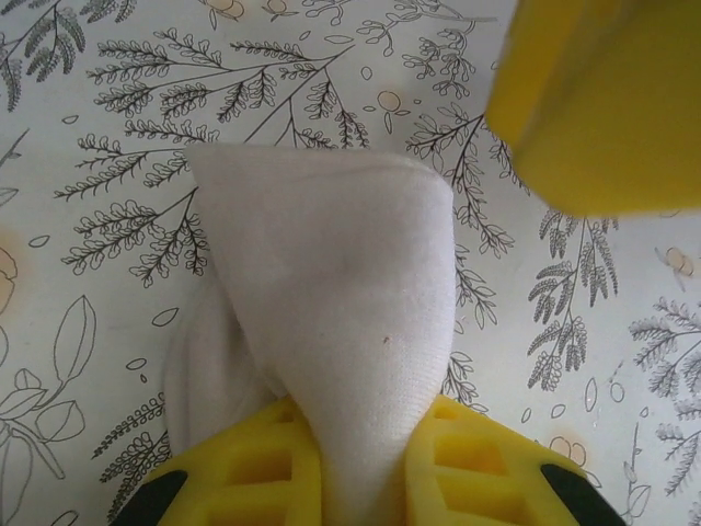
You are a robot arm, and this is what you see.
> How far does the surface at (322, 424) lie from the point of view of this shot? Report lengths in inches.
It's about 2.7 inches away.
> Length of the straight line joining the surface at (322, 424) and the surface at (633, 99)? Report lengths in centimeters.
It comes to 6.1 centimeters.
